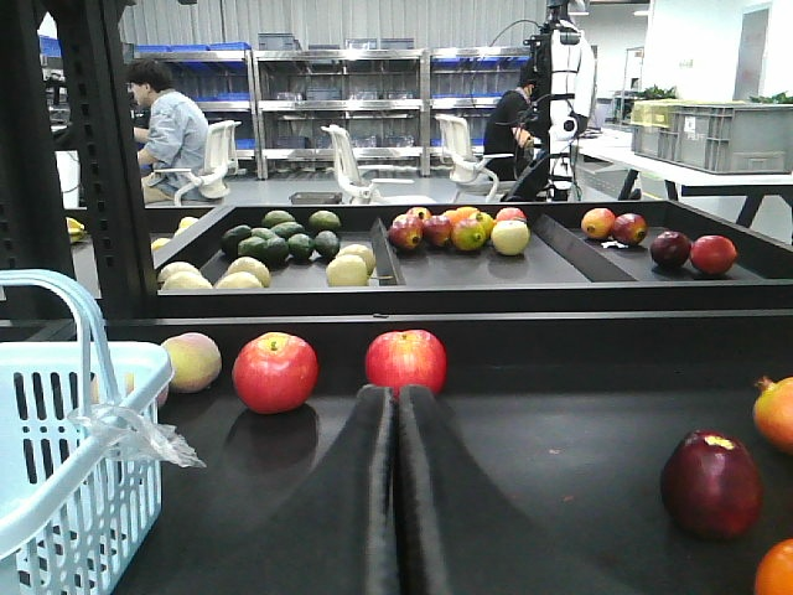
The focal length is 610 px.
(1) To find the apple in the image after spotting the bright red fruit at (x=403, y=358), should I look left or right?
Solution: left
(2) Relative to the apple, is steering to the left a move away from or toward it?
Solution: toward
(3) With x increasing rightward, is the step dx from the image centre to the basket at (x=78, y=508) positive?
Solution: no
